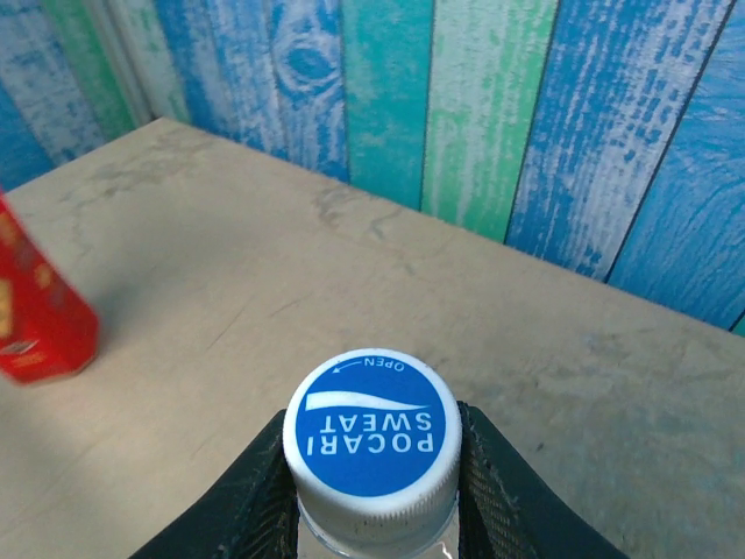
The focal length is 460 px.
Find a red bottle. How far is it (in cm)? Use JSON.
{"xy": [48, 323], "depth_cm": 30.6}
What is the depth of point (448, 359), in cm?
33.2
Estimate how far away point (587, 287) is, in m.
0.375
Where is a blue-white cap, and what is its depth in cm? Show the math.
Position in the image: (370, 437)
Opposite edges: (285, 453), (459, 453)
Apparent size = 459 - 285 = 174 px
Physical size: about 2.8 cm
Distance = focal length * physical size / apparent size = 460 * 2.8 / 174 = 7.4 cm
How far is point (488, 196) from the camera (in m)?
0.420
